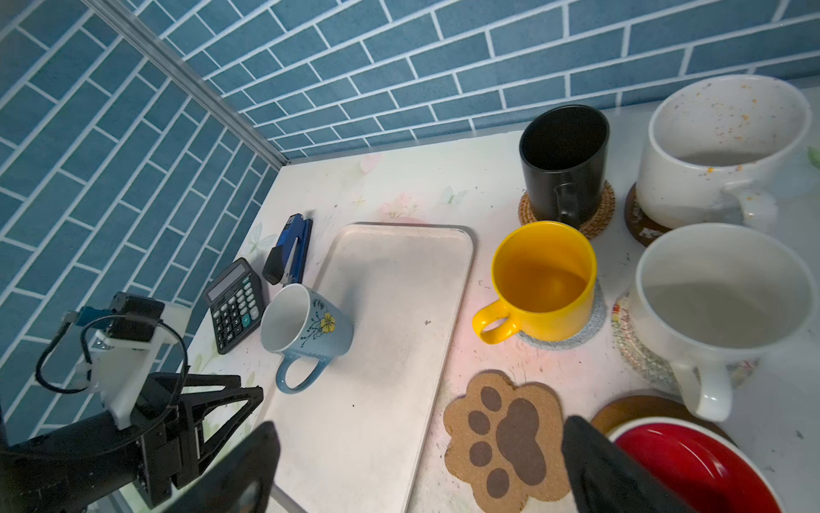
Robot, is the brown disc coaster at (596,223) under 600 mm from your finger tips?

Yes

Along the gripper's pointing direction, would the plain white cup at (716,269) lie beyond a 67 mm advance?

Yes

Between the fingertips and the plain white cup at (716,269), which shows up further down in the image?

The fingertips

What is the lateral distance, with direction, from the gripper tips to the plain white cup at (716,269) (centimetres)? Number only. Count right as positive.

22.7

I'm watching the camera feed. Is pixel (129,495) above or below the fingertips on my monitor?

Below

